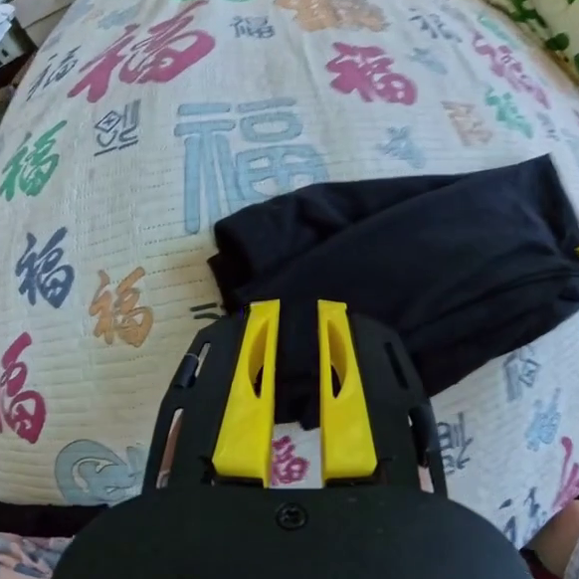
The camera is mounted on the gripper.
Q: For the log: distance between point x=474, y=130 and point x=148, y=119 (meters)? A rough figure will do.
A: 0.38 meters
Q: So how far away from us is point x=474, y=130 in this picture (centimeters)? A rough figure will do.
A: 28 centimeters
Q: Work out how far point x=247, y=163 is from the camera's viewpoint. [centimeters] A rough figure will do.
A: 24 centimeters
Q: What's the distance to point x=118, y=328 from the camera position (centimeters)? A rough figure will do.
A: 21 centimeters
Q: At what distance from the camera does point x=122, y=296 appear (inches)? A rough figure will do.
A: 8 inches
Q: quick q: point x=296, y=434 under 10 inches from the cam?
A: yes
